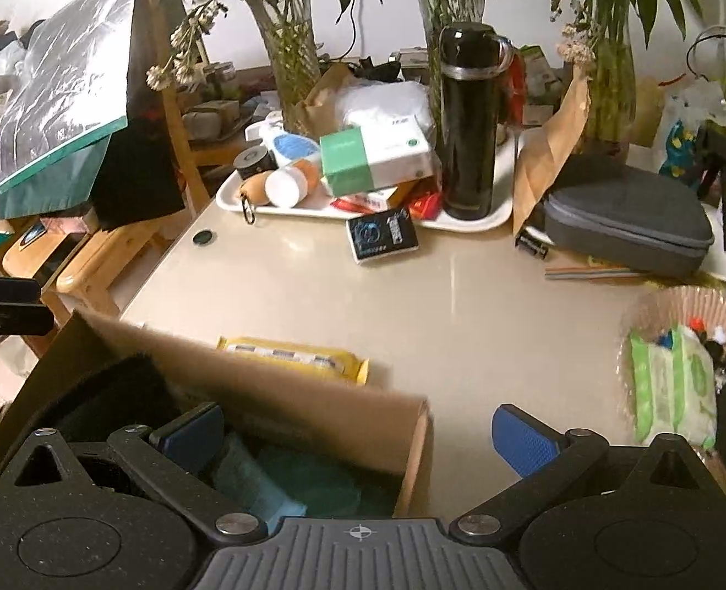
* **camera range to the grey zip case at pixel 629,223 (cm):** 36.2
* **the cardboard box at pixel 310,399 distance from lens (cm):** 20.4
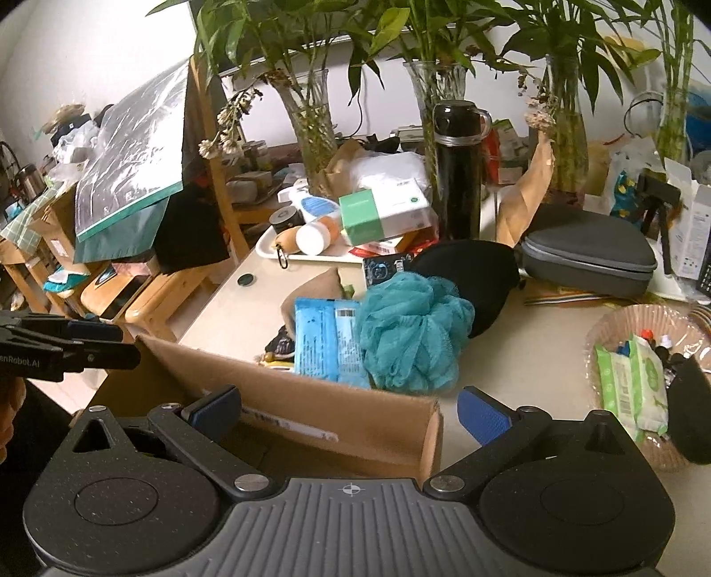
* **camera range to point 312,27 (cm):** 41.8
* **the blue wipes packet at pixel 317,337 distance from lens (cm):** 36.5
